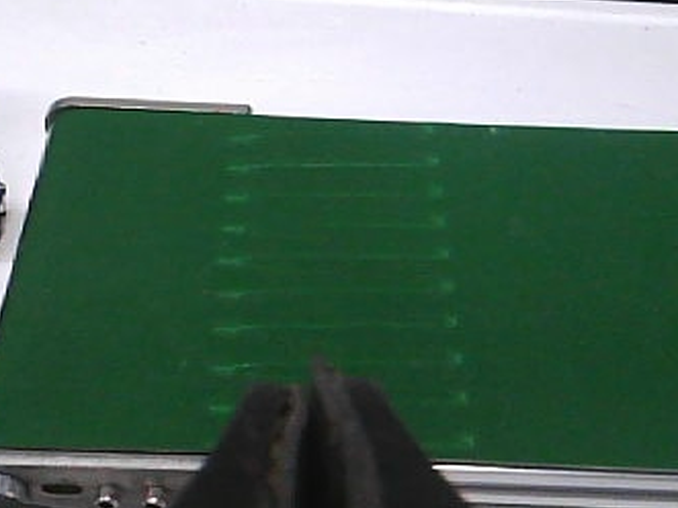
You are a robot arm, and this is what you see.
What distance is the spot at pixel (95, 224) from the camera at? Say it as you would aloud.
Thirty-five centimetres

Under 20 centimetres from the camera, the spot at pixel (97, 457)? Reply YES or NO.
NO

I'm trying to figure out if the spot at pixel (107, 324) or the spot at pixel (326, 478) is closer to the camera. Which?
The spot at pixel (326, 478)

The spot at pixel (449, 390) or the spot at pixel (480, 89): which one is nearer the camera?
The spot at pixel (449, 390)

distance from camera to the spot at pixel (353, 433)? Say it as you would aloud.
Ten centimetres

